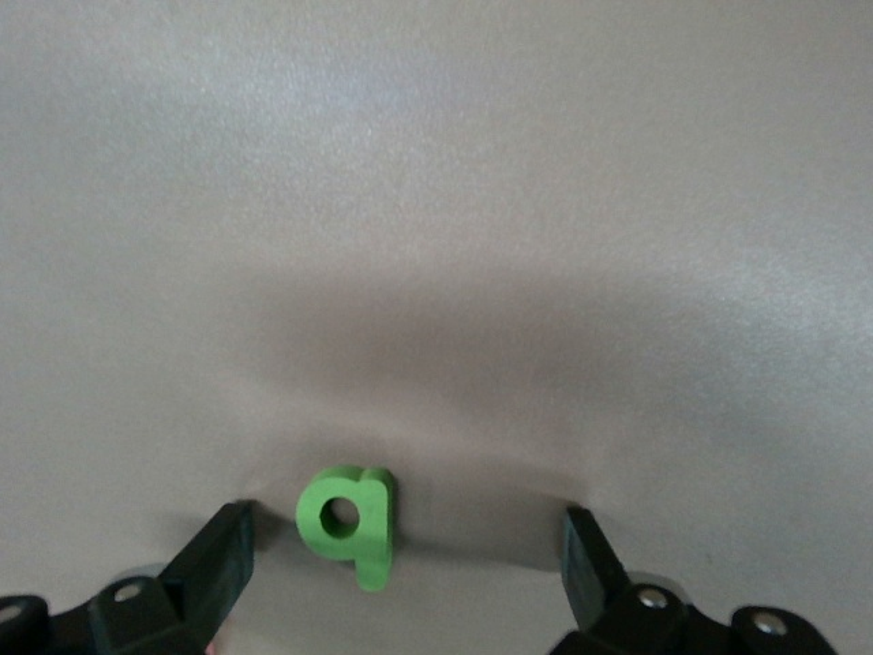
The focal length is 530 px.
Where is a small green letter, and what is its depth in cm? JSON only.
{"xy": [364, 542], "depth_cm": 13.9}
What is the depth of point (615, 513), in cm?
14.3
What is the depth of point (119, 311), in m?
0.137
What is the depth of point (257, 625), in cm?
15.2
